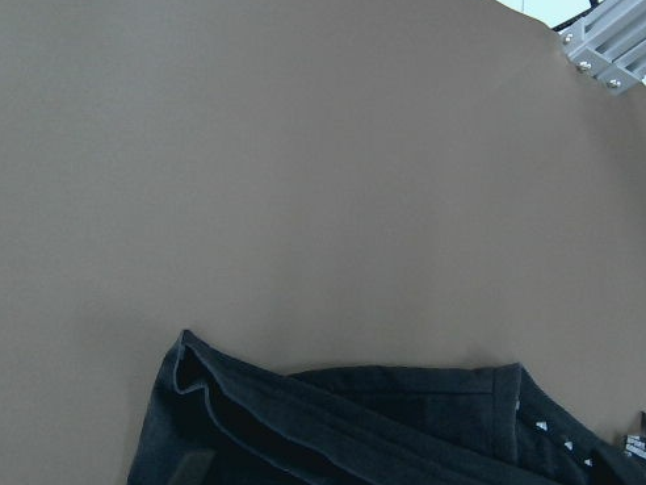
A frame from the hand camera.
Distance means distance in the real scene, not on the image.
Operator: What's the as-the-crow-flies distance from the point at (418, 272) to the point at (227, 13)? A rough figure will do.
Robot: 19 centimeters.
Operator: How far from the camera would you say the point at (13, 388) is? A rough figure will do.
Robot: 25 centimeters.
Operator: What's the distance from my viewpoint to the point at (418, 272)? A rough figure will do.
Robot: 36 centimeters.
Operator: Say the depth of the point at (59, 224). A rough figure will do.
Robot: 28 centimeters.
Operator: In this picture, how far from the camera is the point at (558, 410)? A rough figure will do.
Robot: 36 centimeters.
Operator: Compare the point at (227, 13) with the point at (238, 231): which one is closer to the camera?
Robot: The point at (238, 231).
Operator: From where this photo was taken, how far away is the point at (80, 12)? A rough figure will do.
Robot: 33 centimeters.
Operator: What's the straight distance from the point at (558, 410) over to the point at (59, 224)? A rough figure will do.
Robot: 29 centimeters.
